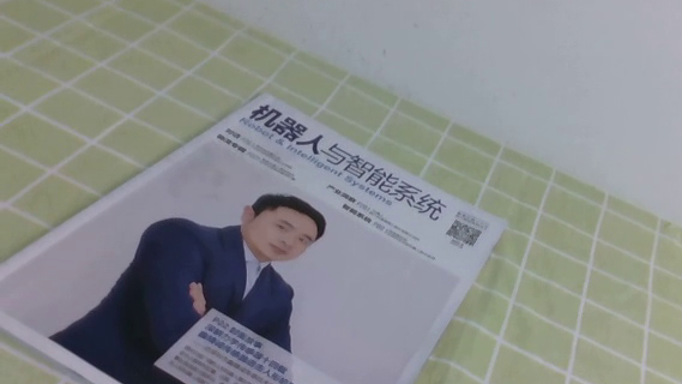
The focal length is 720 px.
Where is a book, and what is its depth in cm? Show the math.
Position in the image: (259, 294)
Edge pixels: (107, 194), (416, 377)
Size in the image = √((416 − 107)² + (377 − 194)²) = 359 px
True size ≈ 21.6 cm
Distance from the camera = focal length × true size / size in the image = 720 × 21.6 / 359 = 43.3 cm
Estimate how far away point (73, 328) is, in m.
0.36
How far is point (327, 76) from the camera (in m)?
0.62
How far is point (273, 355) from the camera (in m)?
0.39
